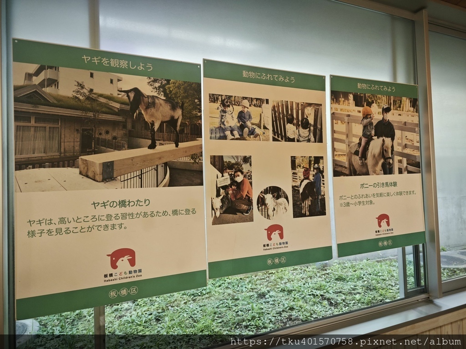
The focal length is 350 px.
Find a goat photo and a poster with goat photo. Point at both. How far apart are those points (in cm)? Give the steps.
Goat photo: at (103, 126), depth ~ 116.0 cm
Poster with goat photo: at (104, 178), depth ~ 115.3 cm
Offset in the image plane ~ 17.3 cm
Depth offset = 116.0 - 115.3 = 0.7 cm
Straight-line distance = sqrt(offset in the image plane**2 + depth offset**2) = sqrt(17.3**2 + 0.7**2) = 17.3 cm
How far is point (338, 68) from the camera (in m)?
1.60
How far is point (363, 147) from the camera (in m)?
1.57
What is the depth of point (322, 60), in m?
1.57
